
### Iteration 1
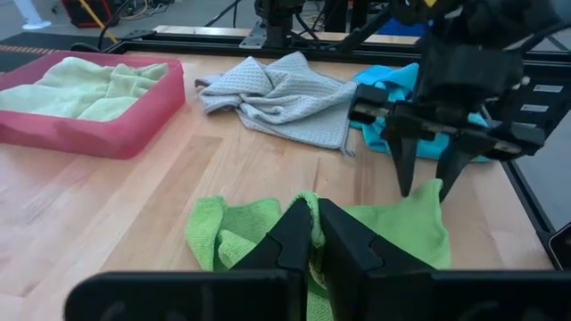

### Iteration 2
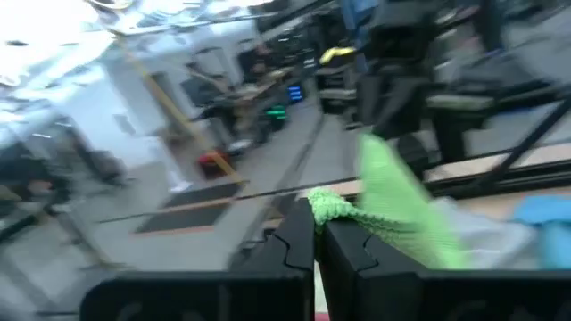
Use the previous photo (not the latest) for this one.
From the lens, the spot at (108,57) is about 0.493m away.
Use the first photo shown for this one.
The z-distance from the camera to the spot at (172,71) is 0.445m.
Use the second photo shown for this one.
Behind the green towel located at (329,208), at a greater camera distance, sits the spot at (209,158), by 4.132m.
